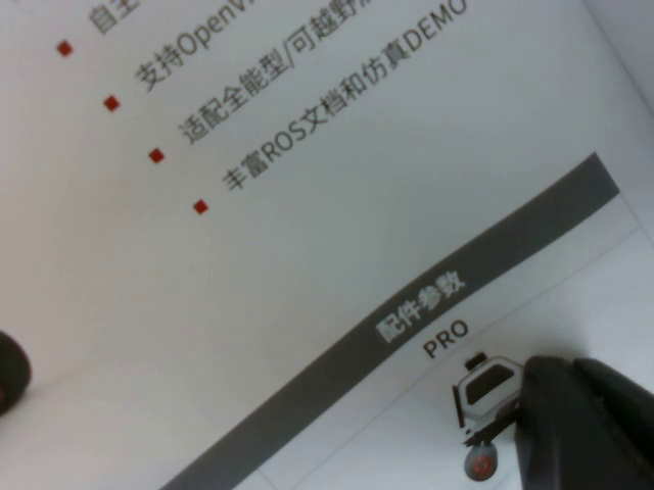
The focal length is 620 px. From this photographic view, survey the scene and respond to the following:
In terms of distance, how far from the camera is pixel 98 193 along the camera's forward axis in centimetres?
11.6

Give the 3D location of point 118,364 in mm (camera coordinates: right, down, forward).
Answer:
(-40, 22, 120)

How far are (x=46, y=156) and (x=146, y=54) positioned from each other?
2.6cm

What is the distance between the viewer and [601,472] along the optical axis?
0.247 ft

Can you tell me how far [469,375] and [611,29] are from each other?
7.3 cm

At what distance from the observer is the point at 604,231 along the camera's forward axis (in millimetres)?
127

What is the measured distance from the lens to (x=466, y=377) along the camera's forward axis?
127 mm

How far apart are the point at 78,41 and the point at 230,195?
0.124 feet

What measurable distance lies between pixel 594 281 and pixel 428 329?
3.5 centimetres

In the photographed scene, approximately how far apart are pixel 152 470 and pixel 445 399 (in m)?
0.060

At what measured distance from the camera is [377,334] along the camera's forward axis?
125 millimetres

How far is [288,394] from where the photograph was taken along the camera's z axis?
0.407 feet

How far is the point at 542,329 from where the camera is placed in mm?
127

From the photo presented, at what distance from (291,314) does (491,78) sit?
6.1 cm

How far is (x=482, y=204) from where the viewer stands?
0.407 ft

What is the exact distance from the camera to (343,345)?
12.4cm

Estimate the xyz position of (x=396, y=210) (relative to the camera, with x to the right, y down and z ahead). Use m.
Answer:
(0.015, -0.009, 0.123)

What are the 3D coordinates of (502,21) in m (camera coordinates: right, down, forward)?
(0.034, -0.044, 0.119)
